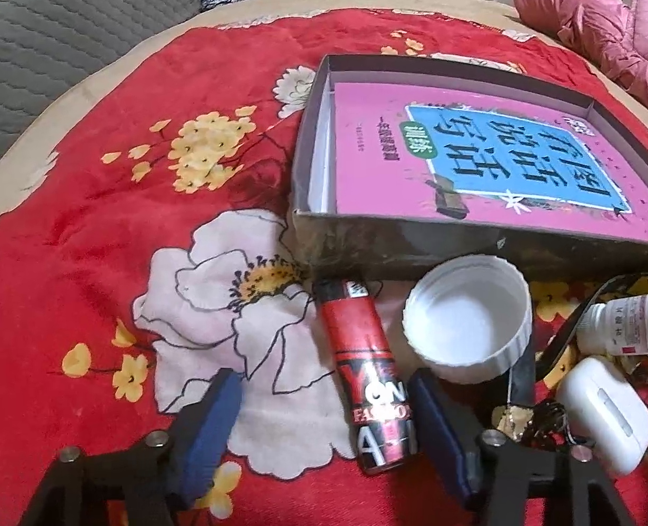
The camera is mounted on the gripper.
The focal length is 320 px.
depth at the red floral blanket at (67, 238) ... 0.16 m
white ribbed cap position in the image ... (470, 322)
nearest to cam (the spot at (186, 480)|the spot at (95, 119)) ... The spot at (186, 480)
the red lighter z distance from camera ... 0.11 m
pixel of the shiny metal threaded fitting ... Not in view
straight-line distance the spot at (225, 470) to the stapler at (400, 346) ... Stapler not found
